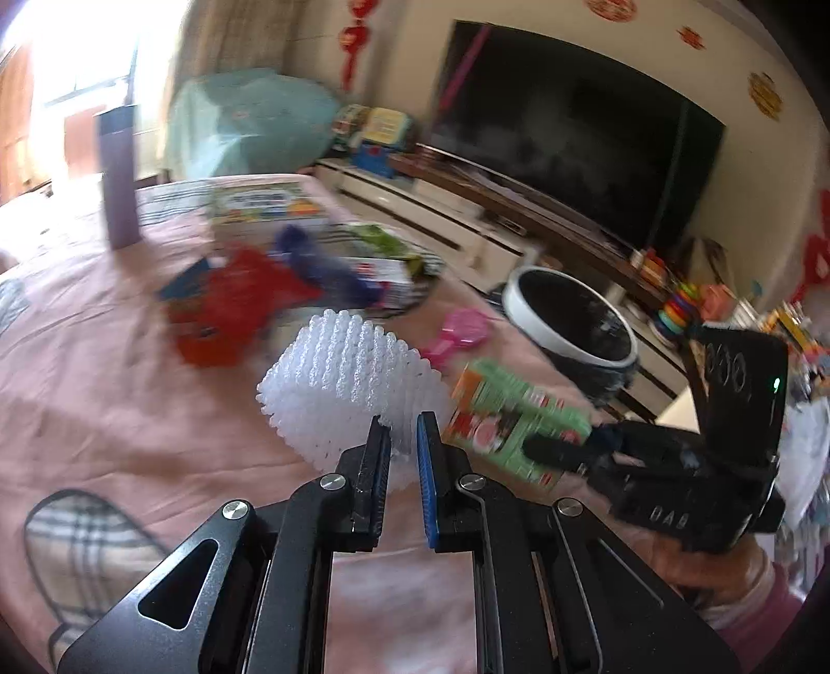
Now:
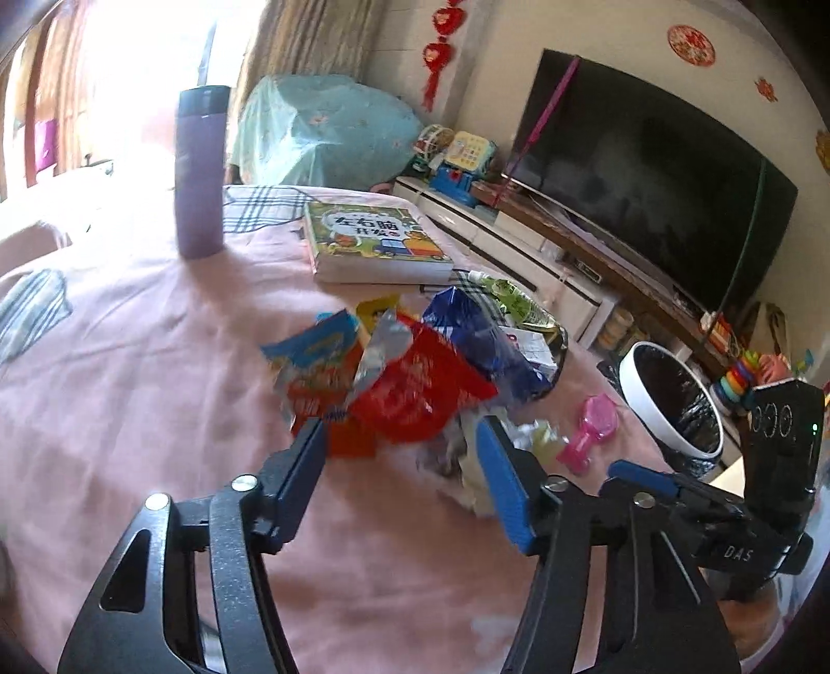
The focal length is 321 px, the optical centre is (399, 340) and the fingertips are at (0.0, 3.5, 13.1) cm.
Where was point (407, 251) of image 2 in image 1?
[287, 213]
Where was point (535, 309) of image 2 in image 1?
[401, 244]
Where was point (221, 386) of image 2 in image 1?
[133, 331]
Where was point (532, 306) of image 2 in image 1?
[398, 241]
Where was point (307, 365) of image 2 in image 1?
[182, 298]
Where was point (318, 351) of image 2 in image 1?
[192, 288]
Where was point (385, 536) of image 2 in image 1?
[242, 422]
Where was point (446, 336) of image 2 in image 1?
[282, 261]
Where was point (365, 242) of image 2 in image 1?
[252, 211]
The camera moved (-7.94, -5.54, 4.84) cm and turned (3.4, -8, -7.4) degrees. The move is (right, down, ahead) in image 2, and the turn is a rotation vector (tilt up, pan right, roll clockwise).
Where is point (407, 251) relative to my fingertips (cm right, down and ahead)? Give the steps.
In image 1: (287, 213)
Lens distortion: too large to triangulate
Estimated depth ~ 35.7 cm
Right of the camera ~ 0.9 cm
Down from the camera ~ -10.2 cm
Offset = (right, down, depth) - fingertips = (0.9, -10.2, 35.7) - (0.0, 3.5, 13.1) = (0.9, -13.7, 22.6) cm
Between the fingers? no
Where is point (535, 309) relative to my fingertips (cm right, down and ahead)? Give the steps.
In image 1: (401, 244)
Lens distortion: too large to triangulate
Estimated depth ~ 32.4 cm
Right of the camera ~ 14.7 cm
Down from the camera ~ -3.4 cm
Offset = (right, down, depth) - fingertips = (14.7, -3.4, 32.4) - (0.0, 3.5, 13.1) = (14.7, -6.9, 19.3) cm
Between the fingers? no
